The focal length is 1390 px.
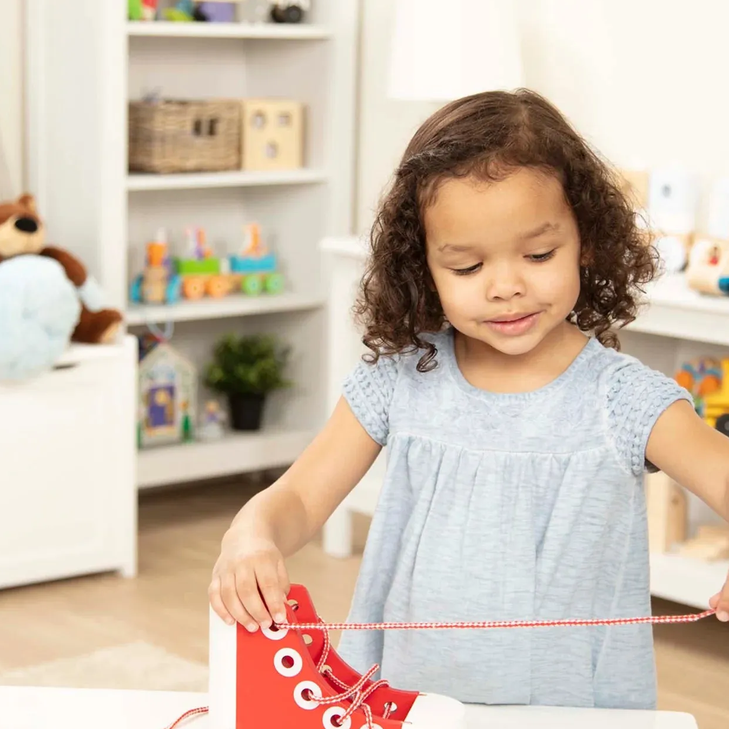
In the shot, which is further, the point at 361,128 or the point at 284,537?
the point at 361,128

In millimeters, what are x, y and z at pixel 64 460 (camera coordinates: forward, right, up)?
(2905, -630, -202)

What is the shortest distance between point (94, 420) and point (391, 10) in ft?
4.26

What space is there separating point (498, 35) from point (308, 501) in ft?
6.29

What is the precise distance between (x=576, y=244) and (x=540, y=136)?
0.10 m

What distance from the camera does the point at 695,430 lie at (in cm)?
119

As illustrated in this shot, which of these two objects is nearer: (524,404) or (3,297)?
(524,404)

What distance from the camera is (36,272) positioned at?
8.89 ft

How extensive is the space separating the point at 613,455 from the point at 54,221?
7.44ft

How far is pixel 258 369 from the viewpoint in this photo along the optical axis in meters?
3.63

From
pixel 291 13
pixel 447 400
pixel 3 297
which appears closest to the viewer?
pixel 447 400

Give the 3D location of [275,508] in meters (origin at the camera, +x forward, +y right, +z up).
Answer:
(1.18, -0.08, -0.12)

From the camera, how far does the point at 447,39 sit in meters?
2.93

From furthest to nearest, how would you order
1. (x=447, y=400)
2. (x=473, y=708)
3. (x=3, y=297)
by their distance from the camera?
(x=3, y=297) → (x=447, y=400) → (x=473, y=708)

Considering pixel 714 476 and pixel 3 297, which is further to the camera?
pixel 3 297

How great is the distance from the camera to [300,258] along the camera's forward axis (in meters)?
3.70

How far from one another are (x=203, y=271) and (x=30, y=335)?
2.88 feet

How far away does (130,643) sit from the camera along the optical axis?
8.51ft

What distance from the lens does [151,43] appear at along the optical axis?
3.51 m

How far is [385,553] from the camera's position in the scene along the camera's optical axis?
1336mm

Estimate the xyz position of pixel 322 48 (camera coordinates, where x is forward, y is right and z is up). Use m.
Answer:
(3.55, -0.11, 0.80)

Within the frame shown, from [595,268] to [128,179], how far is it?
205 cm

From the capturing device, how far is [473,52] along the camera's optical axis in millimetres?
2916
